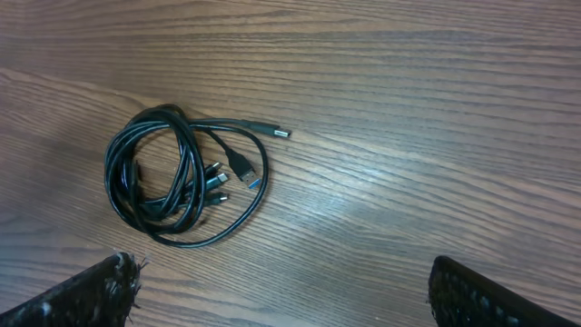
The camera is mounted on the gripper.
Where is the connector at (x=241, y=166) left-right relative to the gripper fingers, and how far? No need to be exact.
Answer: That's 5cm left.
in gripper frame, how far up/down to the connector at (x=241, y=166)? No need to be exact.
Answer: It's 5cm down.
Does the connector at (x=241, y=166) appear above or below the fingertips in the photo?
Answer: The connector at (x=241, y=166) appears above the fingertips in the photo.
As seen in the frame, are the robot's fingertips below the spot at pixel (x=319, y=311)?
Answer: No.
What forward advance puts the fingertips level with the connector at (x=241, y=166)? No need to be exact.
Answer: 18cm.
